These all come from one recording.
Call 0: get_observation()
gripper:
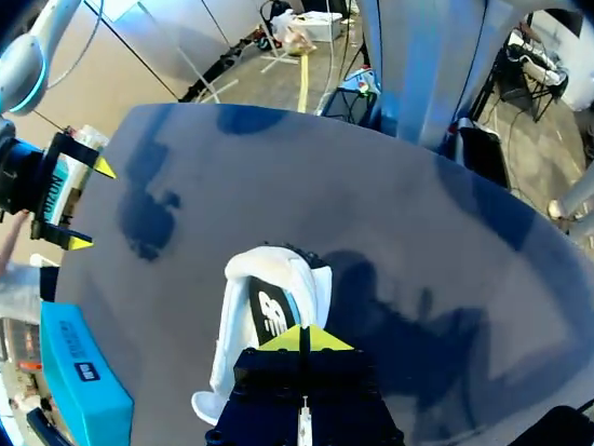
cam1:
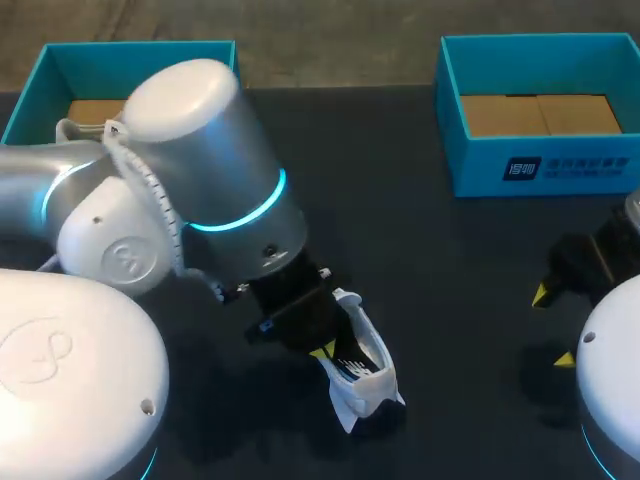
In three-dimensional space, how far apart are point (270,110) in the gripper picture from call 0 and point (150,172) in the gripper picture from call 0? Around 0.290 metres
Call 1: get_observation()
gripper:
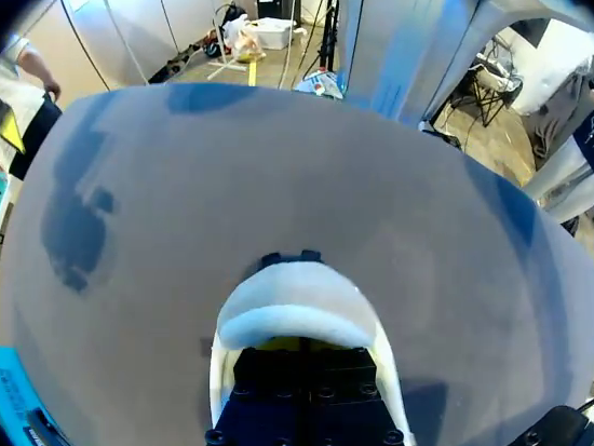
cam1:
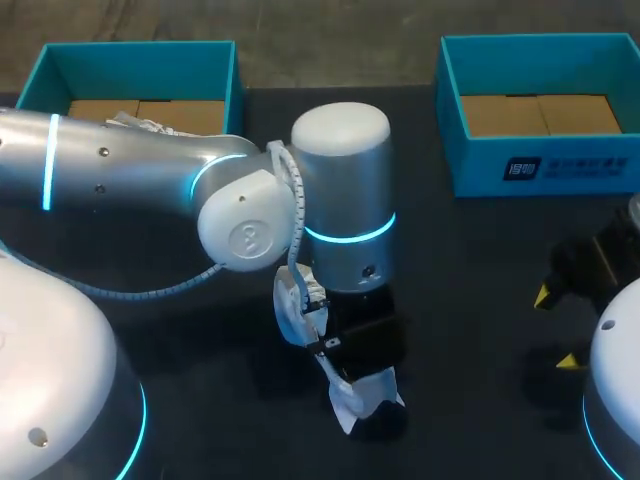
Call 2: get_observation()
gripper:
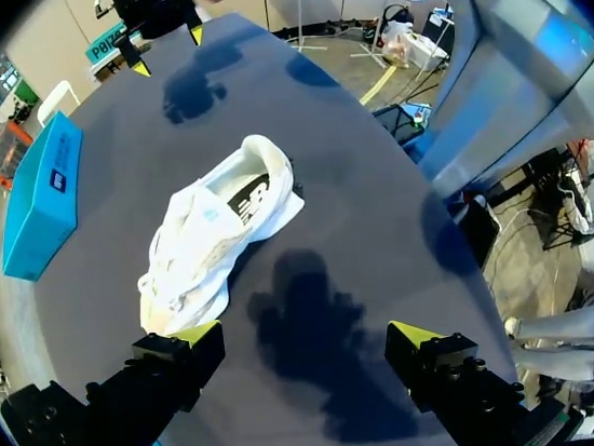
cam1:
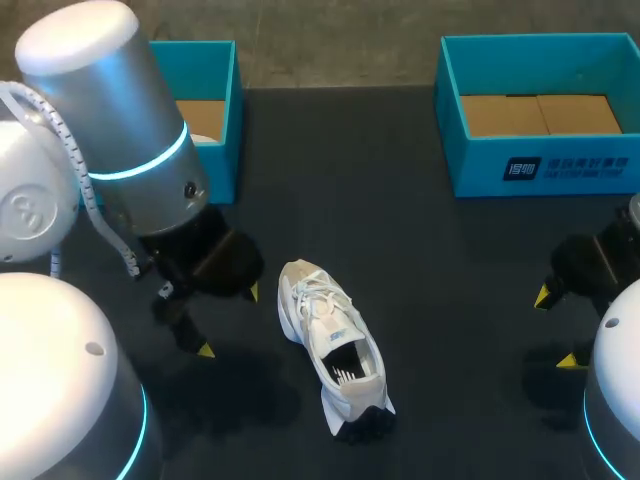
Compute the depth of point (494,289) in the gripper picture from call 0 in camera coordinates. Around 0.194 metres
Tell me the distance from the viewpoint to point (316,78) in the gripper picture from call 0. Around 1.443 metres
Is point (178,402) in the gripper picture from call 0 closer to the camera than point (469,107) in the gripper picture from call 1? Yes
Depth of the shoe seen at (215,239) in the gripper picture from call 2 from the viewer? Around 0.198 metres
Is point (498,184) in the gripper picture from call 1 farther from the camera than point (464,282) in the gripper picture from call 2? No
